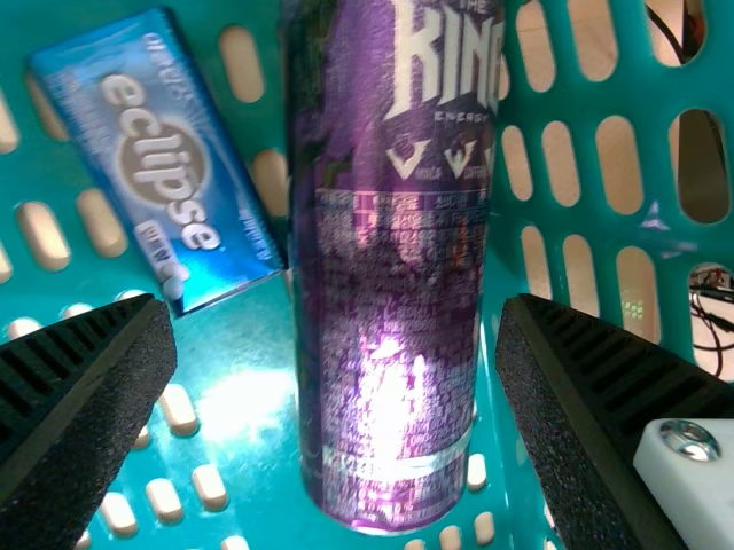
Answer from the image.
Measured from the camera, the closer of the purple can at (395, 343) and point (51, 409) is point (51, 409).
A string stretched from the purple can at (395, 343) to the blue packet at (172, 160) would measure 8.2 centimetres.
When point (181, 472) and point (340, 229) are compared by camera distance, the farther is point (181, 472).
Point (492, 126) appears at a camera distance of 11.1 centimetres.
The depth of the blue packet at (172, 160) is 12.9 centimetres.
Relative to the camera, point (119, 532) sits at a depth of 17.5 centimetres.
